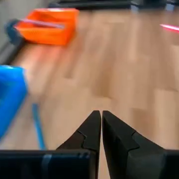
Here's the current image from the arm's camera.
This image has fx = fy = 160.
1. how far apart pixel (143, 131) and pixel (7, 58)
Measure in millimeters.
384
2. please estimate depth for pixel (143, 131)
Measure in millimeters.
269
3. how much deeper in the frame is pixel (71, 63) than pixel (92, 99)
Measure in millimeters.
80
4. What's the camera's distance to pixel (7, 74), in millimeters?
348
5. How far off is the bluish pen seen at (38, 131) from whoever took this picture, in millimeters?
294
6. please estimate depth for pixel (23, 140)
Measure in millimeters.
290
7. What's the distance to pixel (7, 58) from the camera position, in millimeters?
431
